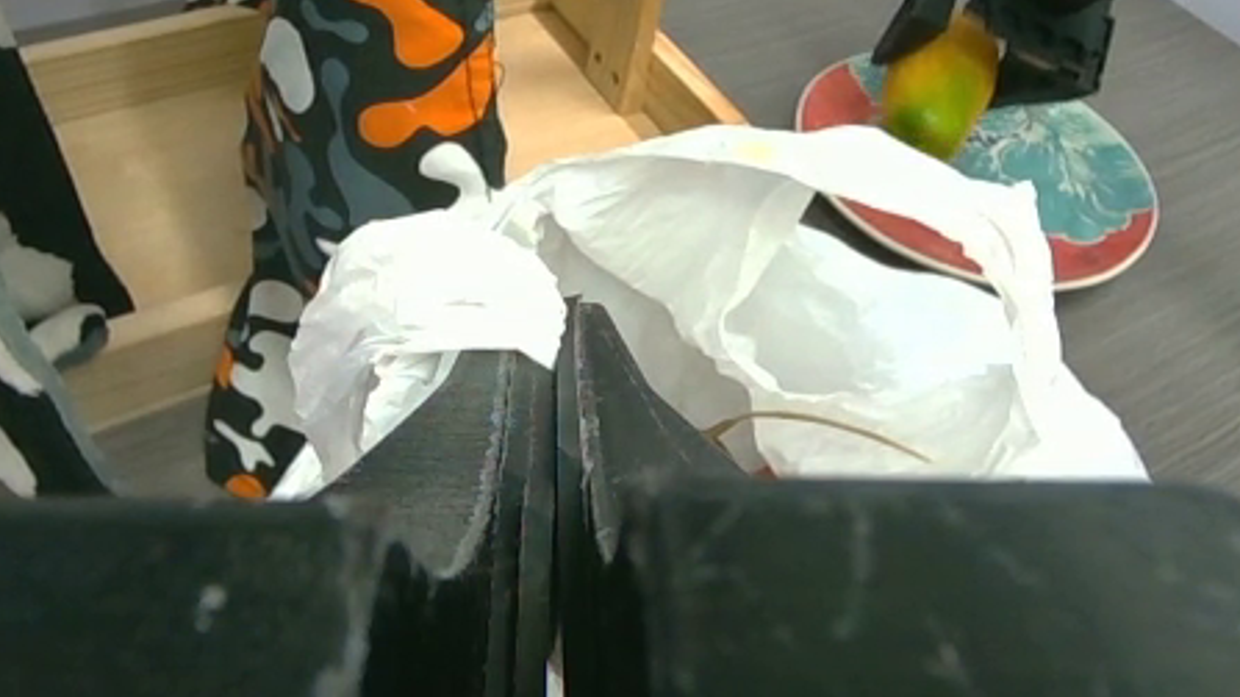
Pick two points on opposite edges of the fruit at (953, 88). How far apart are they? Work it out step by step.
Actual size ≈ 5.3 cm
Edges: (905, 57), (987, 110)
Size in pixels = √((987 − 905)² + (110 − 57)²) = 98 px
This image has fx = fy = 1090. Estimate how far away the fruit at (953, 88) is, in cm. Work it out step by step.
Depth = focal length × actual size / size in pixels = 1090 × 5.3 / 98 = 58.9 cm
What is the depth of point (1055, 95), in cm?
60.4
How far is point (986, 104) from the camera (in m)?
0.613
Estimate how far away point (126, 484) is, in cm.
47.2
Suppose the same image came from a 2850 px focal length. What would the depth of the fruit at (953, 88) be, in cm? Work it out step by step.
Depth = focal length × actual size / size in pixels = 2850 × 5.3 / 98 = 154.1 cm
